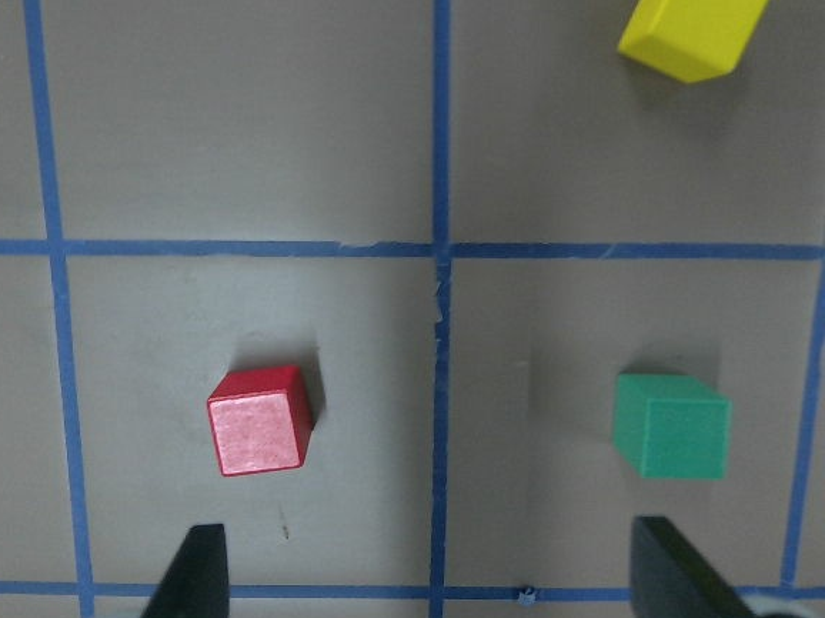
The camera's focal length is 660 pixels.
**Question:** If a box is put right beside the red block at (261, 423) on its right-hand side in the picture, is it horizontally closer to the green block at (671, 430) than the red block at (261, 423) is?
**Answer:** yes

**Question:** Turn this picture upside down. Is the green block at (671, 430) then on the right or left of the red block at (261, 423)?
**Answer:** left

